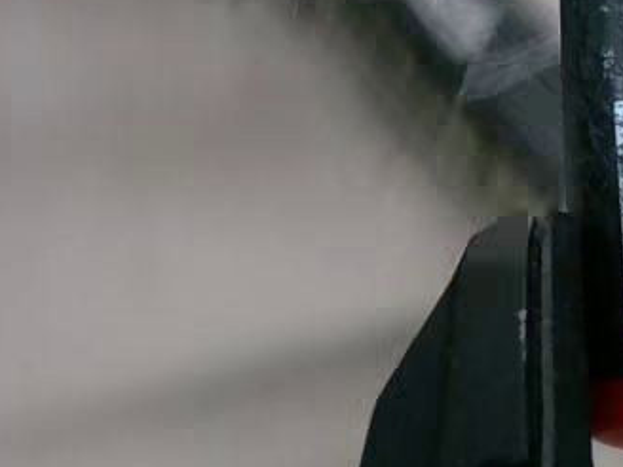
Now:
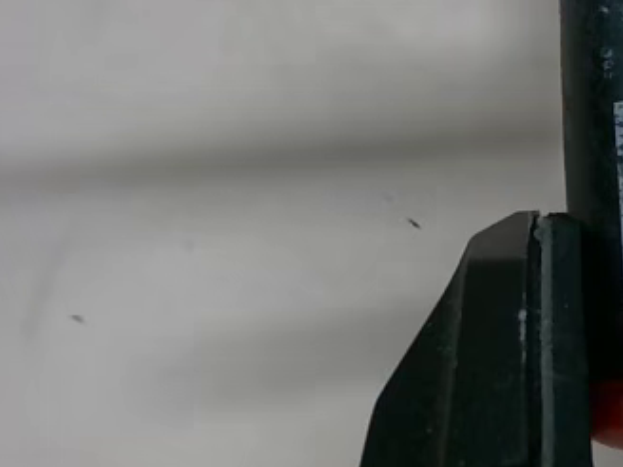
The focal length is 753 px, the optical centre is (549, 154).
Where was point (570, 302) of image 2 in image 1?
on the gripper
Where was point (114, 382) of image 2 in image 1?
out of view
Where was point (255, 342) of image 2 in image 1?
out of view
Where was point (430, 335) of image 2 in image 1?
on the gripper
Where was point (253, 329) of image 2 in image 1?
out of view
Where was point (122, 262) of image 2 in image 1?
out of view
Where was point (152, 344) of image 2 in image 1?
out of view
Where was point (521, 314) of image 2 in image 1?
on the gripper
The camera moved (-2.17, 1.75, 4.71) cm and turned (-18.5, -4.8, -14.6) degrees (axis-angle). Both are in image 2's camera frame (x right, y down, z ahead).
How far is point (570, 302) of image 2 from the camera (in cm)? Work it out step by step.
In image 1: it moves with the camera, so can't triangulate
Depth: about 7.2 cm
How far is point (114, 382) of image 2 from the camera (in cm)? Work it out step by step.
In image 1: out of view, so can't triangulate
Depth: about 12.7 cm
